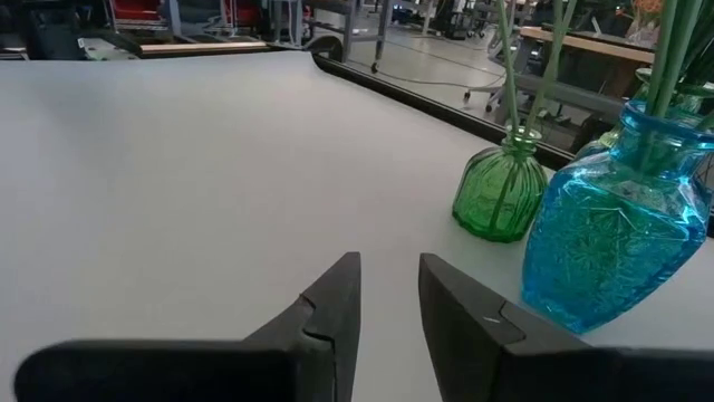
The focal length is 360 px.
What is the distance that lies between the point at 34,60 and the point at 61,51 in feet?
0.143

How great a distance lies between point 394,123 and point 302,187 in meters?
0.203

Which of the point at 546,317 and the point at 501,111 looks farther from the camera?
the point at 501,111

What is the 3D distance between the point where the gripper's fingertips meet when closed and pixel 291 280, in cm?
12.2

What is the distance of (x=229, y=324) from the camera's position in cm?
18.6

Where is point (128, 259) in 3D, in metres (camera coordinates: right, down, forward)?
(-0.136, 0.034, 0.211)

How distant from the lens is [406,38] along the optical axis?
4.868 metres

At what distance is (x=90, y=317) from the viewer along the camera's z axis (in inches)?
6.96

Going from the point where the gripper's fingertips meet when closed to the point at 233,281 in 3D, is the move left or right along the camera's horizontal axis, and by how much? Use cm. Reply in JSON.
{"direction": "left", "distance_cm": 8.3}

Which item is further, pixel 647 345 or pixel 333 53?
pixel 333 53

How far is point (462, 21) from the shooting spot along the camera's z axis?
4.799 m

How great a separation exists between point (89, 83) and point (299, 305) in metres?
0.493

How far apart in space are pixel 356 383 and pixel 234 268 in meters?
0.100

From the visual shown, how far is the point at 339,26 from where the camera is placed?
3853 mm

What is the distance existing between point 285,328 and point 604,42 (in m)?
3.032

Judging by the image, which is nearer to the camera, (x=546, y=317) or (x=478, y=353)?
(x=478, y=353)

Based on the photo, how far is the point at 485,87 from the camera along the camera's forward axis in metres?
3.749

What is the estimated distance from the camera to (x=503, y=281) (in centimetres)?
24.5

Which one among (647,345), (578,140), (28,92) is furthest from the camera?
(578,140)

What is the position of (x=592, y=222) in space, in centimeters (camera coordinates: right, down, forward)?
(11.8, 1.0, 17.9)

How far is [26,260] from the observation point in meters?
0.199

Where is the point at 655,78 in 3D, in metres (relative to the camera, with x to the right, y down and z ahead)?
(0.134, -0.056, 0.160)

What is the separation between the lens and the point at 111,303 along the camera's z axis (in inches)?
7.28

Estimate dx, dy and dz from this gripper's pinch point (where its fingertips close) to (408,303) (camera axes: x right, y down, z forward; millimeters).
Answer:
(20, 42, 108)

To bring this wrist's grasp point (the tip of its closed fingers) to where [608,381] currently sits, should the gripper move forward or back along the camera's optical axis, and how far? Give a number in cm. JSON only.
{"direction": "back", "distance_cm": 7.2}

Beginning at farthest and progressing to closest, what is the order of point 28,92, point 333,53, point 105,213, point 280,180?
point 333,53, point 28,92, point 280,180, point 105,213

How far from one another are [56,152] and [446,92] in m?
3.857
